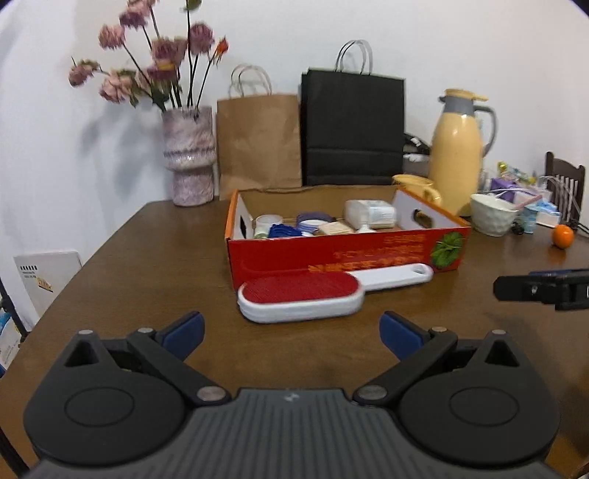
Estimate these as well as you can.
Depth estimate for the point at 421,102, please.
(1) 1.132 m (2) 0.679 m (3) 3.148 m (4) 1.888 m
2

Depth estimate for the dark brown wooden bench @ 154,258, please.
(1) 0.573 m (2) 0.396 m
2

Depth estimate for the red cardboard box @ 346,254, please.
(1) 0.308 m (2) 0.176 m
1

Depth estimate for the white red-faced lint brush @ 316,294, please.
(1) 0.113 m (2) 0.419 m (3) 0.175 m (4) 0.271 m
4

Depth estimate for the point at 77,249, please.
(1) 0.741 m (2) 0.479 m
1

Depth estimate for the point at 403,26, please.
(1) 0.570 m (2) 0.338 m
1

